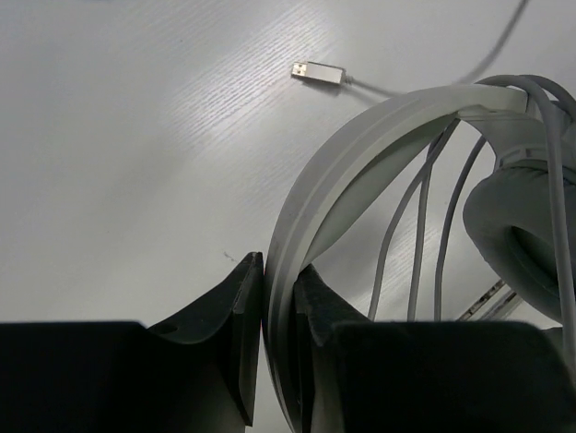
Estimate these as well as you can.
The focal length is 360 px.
Would you say the spot at column 372, row 79 lies more than 48 cm from where the camera is? No
Seen from the camera, which is farther off, the spot at column 516, row 266 or the spot at column 412, row 183? The spot at column 412, row 183
Find the distance between the spot at column 388, row 163 and the camera. Report lengths in centimetres. 12.8 cm
Which one is less deep in the scene, the spot at column 13, row 376 or the spot at column 504, row 317? The spot at column 13, row 376
Is the spot at column 114, row 186 less than 80 cm out from the lens? Yes
Could you tell me how far apart the spot at column 13, row 376 and the spot at column 372, row 79 really are? Report lengths in centimetres. 35.3 cm
